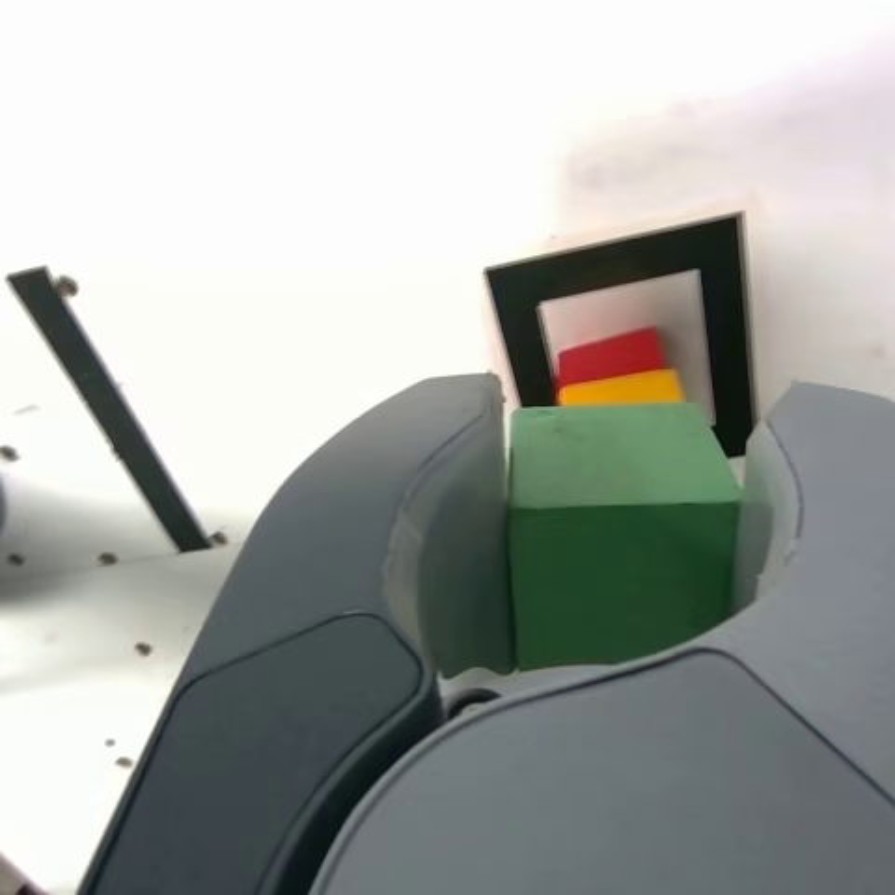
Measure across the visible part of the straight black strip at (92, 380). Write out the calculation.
Physical span ≈ 14.8 cm
Edge pixels: (24, 271), (198, 549)
Span in the image = √((198 - 24)² + (549 - 271)²) = 328 px
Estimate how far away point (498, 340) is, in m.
0.296
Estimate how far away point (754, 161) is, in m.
0.254
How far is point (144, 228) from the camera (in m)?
0.279
